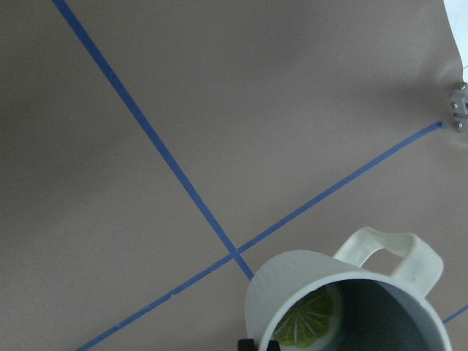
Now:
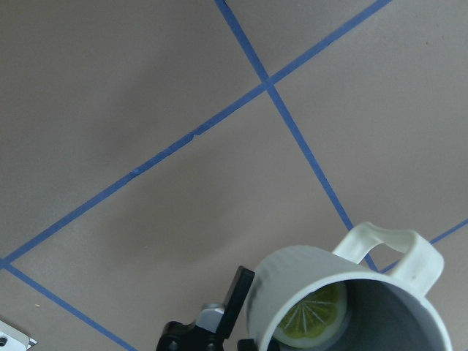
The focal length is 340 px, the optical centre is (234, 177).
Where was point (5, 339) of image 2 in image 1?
out of view
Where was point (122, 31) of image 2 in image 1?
[117, 227]
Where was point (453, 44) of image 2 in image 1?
[381, 220]
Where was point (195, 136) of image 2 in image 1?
[173, 295]
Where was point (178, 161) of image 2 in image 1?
[157, 319]
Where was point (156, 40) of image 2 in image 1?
[144, 232]
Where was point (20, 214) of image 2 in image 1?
out of view
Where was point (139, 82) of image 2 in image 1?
[128, 261]
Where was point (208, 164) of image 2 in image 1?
[182, 319]
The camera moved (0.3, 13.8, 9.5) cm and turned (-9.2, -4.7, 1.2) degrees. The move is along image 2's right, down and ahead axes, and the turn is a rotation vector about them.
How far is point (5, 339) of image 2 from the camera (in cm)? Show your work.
Same point in image 1: out of view, so can't triangulate
Depth ≈ 44.8 cm
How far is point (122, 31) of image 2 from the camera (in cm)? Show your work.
Same point in image 1: (117, 227)
Lens distortion: small
With the camera's turn undone = (117, 227) rotated by (9.2, 4.7, -1.2) degrees = (149, 174)
Disparity in y = 174 − 31 = 143 px
Pixels from centre = 174 − 177 = -3 px
Depth = (focal length × move down − pixels from centre × move ahead) ÷ disparity = (340 × 13.8 − (-3) × 9.5) ÷ 143 = (4692 − (-28.5)) ÷ 143 = 4720.5 ÷ 143 = 33.0 cm
